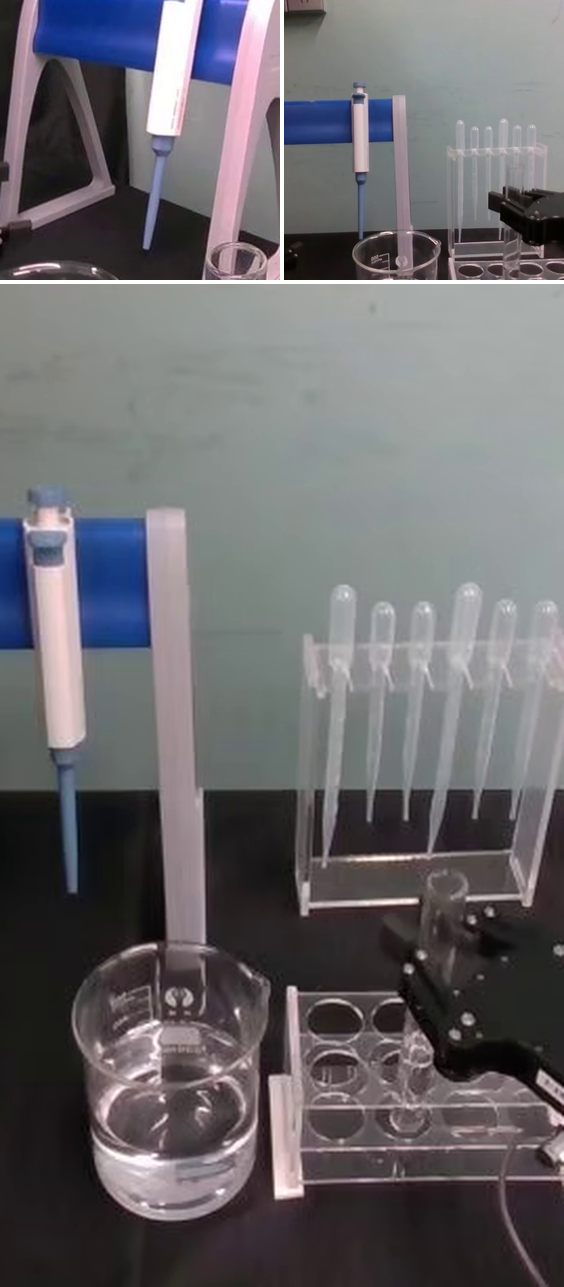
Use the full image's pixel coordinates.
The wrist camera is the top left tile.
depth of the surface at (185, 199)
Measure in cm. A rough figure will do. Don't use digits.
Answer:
One hundred seven centimetres.
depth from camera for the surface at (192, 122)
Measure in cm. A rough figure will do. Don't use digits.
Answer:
Ninety-nine centimetres.
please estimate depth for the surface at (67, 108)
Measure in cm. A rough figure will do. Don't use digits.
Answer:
Ninety-nine centimetres.
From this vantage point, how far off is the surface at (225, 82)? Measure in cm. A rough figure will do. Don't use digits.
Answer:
Thirty-seven centimetres.
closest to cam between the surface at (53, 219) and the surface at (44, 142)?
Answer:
The surface at (53, 219).
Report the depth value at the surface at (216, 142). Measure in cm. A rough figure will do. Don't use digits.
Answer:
Ninety-six centimetres.
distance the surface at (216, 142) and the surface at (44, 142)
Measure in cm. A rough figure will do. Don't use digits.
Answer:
Thirty-four centimetres.
